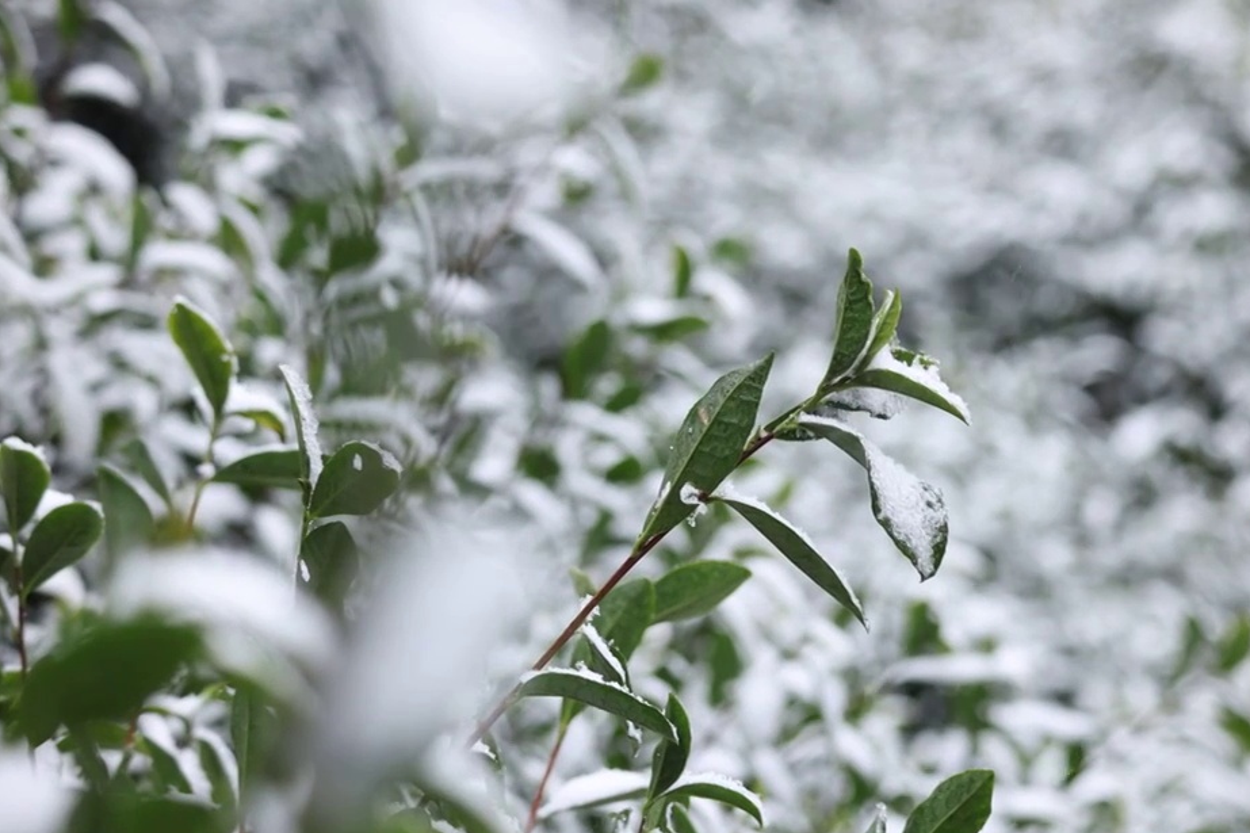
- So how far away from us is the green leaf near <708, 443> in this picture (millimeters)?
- 336 millimeters
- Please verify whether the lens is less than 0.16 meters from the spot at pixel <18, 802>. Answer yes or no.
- No
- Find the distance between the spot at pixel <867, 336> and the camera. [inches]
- 13.9 inches
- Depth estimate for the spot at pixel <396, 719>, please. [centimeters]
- 22.4 centimeters
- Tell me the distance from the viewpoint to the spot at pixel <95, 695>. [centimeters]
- 23.5 centimeters
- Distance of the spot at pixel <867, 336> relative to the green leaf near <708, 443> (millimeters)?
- 45 millimeters
